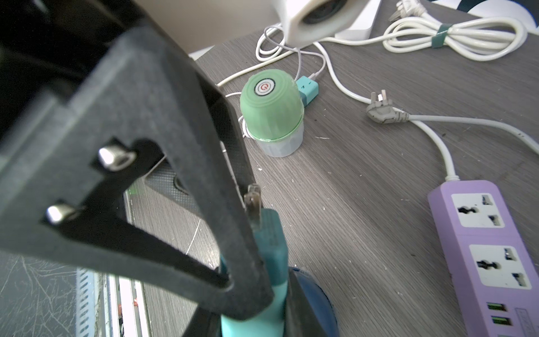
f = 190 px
move needed by the fingertips to reach the mint green grinder at (271, 108), gripper frame
I need it in cm.
=> right by 1.2 cm, up by 4.8 cm, forward by 17.6 cm
